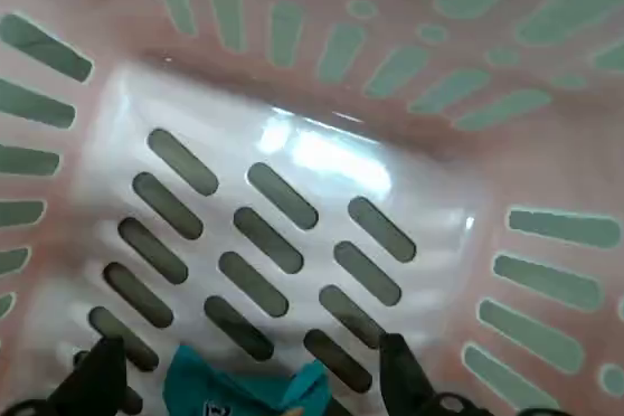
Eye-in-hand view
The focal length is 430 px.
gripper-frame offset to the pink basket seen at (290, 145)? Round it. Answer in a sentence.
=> Head 1 cm to the right, 7 cm up and 2 cm forward.
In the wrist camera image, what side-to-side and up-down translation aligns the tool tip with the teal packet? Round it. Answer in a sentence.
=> Translate 0 cm to the left and 1 cm down.
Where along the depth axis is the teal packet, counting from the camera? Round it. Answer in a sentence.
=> The camera is 14 cm from the teal packet.
